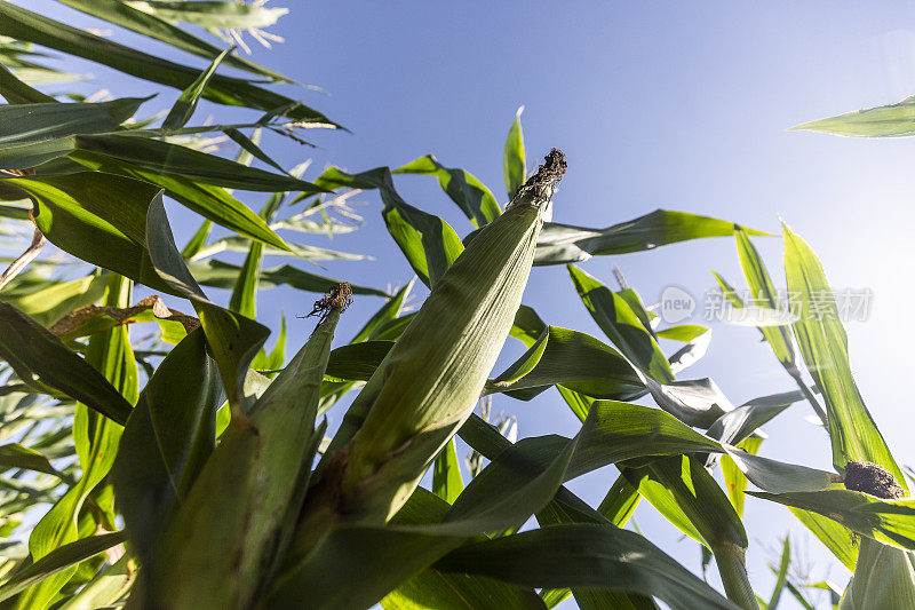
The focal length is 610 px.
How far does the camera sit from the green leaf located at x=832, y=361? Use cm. ~64.1 cm
